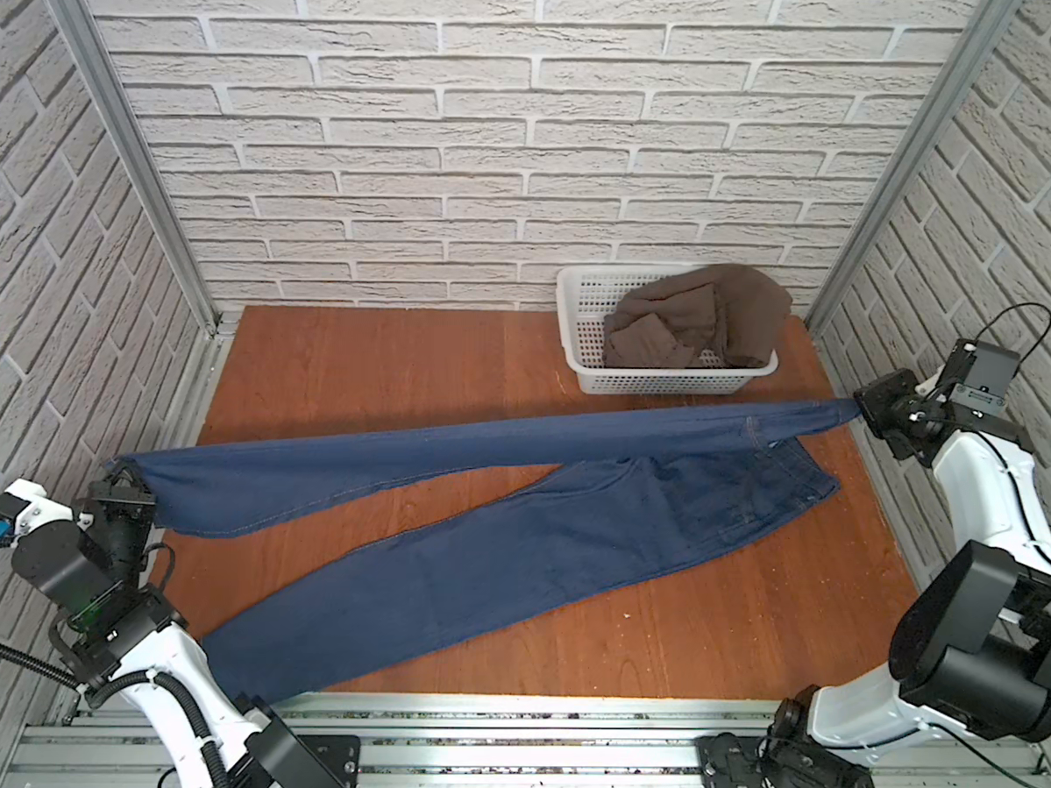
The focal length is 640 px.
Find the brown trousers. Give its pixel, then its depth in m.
(721, 315), 1.139 m
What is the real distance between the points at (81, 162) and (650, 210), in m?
0.879
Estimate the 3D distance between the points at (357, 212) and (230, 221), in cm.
22.4
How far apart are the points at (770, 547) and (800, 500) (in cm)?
9.5
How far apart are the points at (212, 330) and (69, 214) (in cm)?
42.1
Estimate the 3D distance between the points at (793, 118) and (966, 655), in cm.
80.9
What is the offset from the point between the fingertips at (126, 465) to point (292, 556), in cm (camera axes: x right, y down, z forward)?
14.3, 15.6, 17.8
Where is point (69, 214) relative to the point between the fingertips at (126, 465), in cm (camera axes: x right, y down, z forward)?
-13.0, -32.4, 9.5
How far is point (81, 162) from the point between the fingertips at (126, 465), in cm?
44.3
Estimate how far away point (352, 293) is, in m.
1.237
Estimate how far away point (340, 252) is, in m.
1.172
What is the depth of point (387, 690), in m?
0.814
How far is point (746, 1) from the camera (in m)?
0.847
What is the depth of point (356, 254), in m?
1.172
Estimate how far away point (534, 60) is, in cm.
90.5
